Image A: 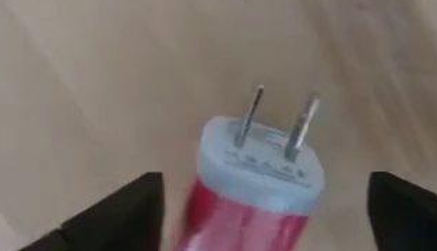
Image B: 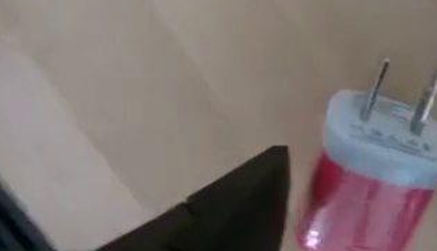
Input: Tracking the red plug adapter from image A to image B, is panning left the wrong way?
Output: yes
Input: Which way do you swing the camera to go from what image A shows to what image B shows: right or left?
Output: left
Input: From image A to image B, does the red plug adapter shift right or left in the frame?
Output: right
